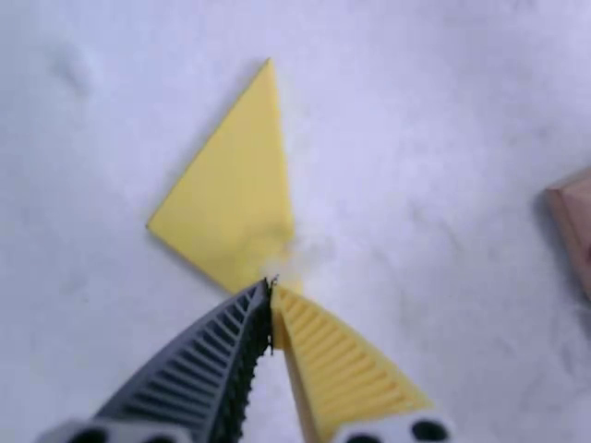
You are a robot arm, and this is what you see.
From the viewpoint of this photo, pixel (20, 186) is 14.5cm away.
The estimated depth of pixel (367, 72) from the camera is 14.1cm.
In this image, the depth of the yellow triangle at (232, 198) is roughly 14.0cm.
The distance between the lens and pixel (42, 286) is 14.9cm.
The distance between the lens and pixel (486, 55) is 14.1cm.
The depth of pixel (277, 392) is 15.4cm.
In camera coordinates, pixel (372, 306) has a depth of 15.0cm.
